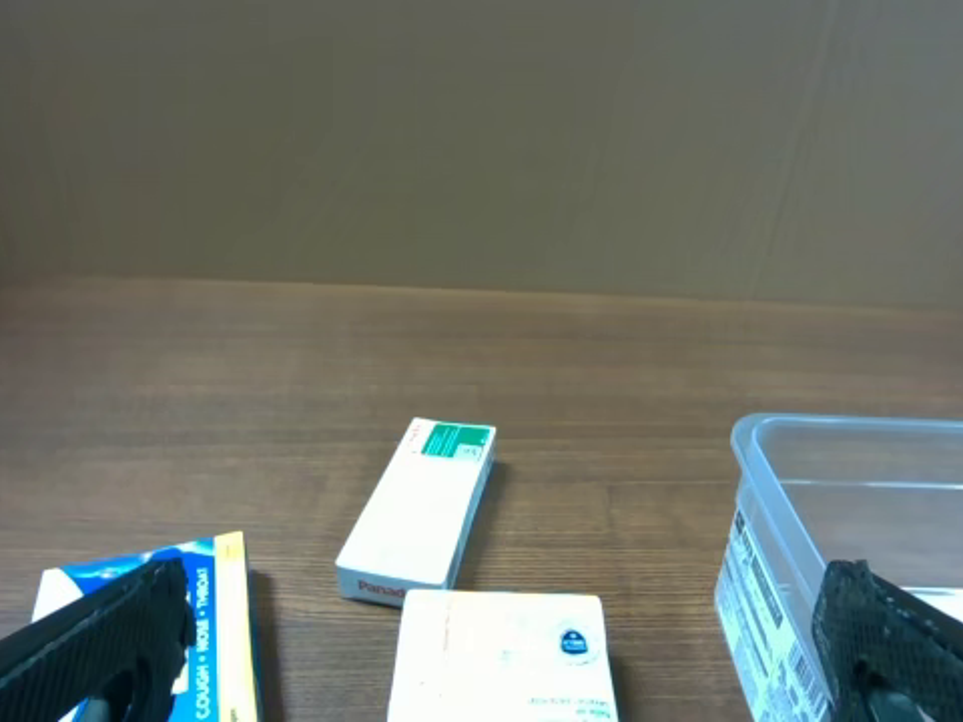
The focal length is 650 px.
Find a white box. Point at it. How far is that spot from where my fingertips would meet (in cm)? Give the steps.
Where the fingertips would meet: pixel (500, 593), depth ≈ 9.5 cm
White box: pixel (406, 544), depth ≈ 30.0 cm
Forward = object depth − fingertip depth = 30.0 − 9.5 = 20.5 cm
Right of the fingertips ≈ -4.5 cm
Down from the fingertips ≈ 5.0 cm
Distance = √(forward² + right² + down²) = √(20.5² + (-4.5)² + 5.0²) = 21.6 cm
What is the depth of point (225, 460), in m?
0.385
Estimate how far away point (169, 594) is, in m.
0.090
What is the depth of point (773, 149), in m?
0.561
